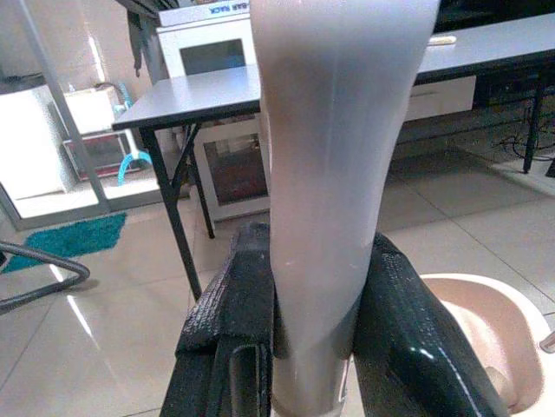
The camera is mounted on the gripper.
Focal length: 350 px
1. Quick one: depth of the spot at pixel (314, 372)? (in centimeters) Digits only.
7.8
2. Can you tell me which is farther away, the spot at pixel (515, 296) or the spot at pixel (196, 160)?
spot at pixel (196, 160)
3. The spot at pixel (55, 258) or the spot at pixel (326, 324), which one's closer?
spot at pixel (326, 324)
4. How far does the camera sit from the spot at pixel (283, 232)? (in centimeters) Digits only.
6.2
5. From the camera, how far is the spot at pixel (529, 404)? (in centimeters) Digits only.
42.7
